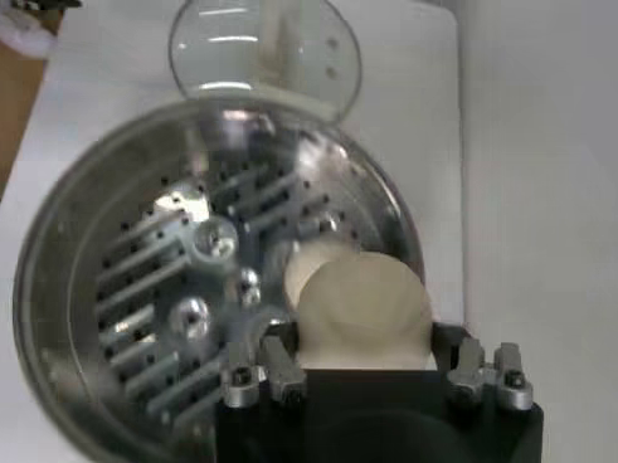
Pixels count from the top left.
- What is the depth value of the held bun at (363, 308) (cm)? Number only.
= 18.7
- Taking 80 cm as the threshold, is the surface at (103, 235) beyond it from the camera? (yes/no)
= No.
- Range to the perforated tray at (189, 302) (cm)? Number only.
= 37.8
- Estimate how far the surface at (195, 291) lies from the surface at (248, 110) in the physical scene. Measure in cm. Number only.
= 16.8
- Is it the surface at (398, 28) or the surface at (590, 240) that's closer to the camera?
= surface at (590, 240)
